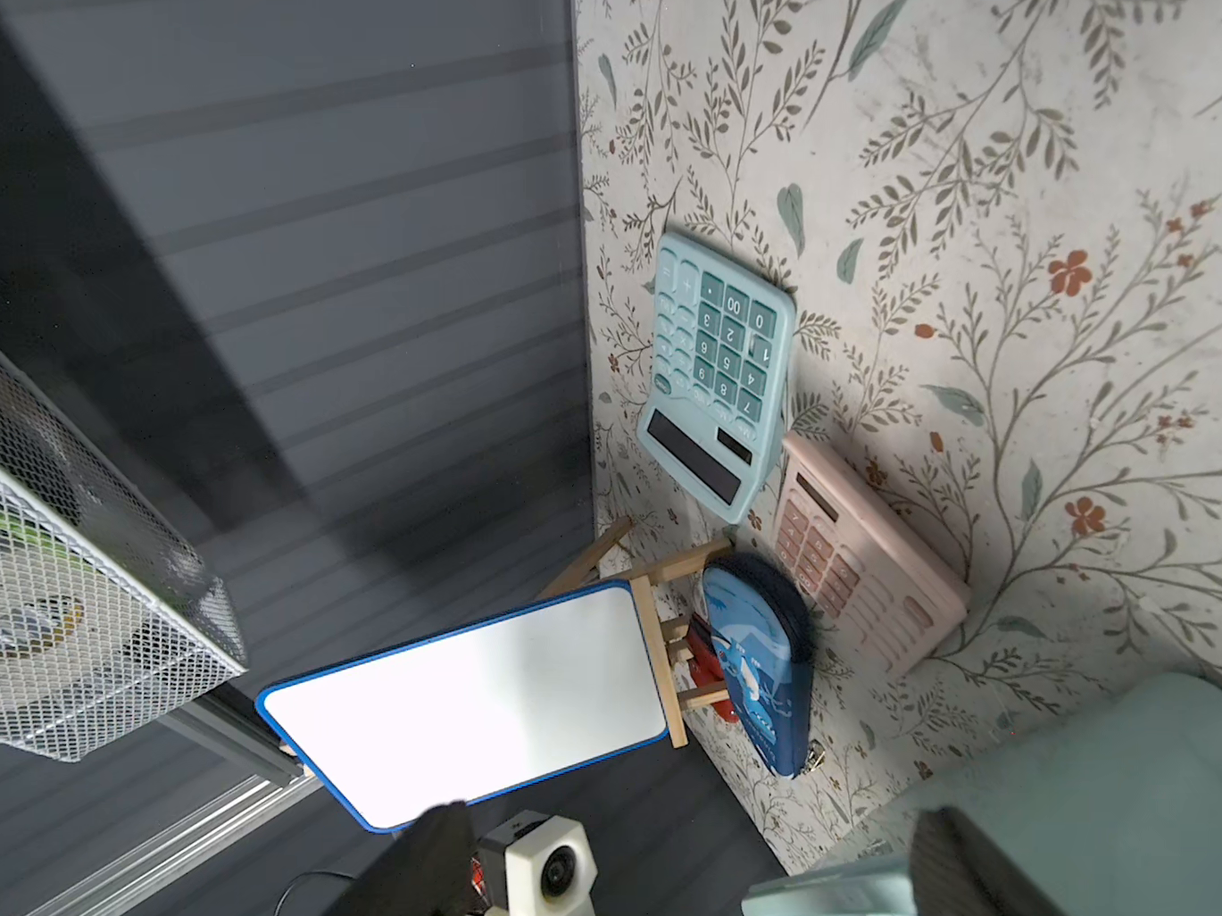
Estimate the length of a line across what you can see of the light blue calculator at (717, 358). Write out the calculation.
Real size ~ 15.1 cm
Edges: (700, 502), (730, 260)
Size in pixels = sqrt((730 - 700)**2 + (502 - 260)**2) = 244 px
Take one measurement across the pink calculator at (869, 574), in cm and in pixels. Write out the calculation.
Real size ~ 11.9 cm
Edges: (783, 487), (937, 643)
Size in pixels = sqrt((937 - 783)**2 + (643 - 487)**2) = 219 px
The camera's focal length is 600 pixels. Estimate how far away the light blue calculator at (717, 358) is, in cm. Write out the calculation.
Distance = focal length * real size / size in pixels = 600 * 15.1 / 244 = 37.1 cm
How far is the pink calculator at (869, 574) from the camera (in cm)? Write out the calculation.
Distance = focal length * real size / size in pixels = 600 * 11.9 / 219 = 32.6 cm
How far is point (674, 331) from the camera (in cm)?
40.2
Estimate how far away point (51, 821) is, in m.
0.596
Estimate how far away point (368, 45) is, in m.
0.337
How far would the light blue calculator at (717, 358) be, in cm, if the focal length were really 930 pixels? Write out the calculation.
Distance = focal length * real size / size in pixels = 930 * 15.1 / 244 = 57.6 cm
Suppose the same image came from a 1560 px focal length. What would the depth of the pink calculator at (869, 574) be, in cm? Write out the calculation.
Distance = focal length * real size / size in pixels = 1560 * 11.9 / 219 = 84.8 cm
